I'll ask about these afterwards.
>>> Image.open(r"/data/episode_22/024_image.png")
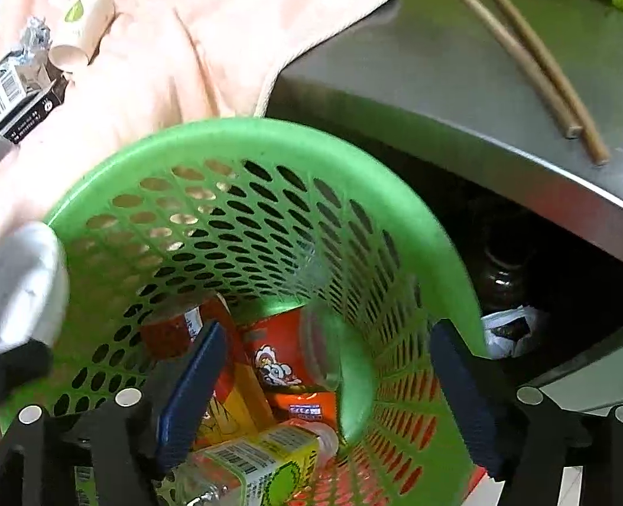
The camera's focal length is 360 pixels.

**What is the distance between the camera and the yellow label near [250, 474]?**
Estimated at 0.192 metres.

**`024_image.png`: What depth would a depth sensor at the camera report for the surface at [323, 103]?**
The surface at [323, 103] sits about 0.185 metres away.

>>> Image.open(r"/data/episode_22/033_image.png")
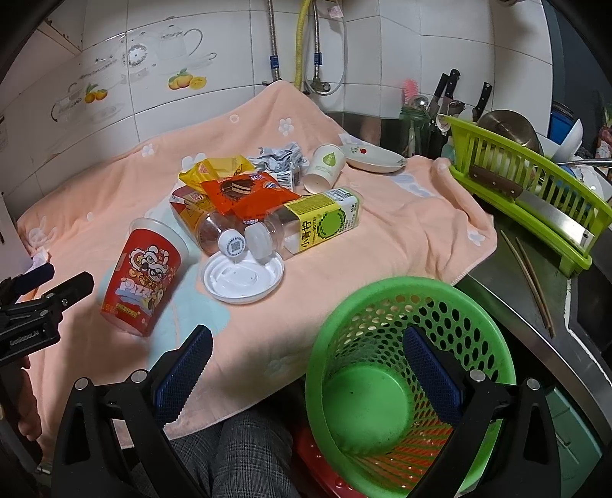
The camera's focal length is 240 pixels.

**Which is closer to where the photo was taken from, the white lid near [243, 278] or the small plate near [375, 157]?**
The white lid is closest.

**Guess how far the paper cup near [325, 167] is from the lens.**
About 0.387 metres from the camera.

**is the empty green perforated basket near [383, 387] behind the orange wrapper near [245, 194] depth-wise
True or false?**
True.

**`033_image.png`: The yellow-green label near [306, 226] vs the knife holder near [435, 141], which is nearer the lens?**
the yellow-green label

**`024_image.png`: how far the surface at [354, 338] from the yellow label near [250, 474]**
Roughly 0.177 metres in a straight line.

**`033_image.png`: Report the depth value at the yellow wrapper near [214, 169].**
About 0.319 metres from the camera.

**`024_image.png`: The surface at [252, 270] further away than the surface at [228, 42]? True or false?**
True.

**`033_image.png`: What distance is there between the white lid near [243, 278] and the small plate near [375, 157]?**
Looks like 0.517 metres.

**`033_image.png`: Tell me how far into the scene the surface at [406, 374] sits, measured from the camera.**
Looks like 0.384 metres.

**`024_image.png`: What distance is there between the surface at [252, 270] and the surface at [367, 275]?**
roughly 0.132 metres

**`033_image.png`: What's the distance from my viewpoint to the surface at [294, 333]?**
The depth is 0.226 metres.

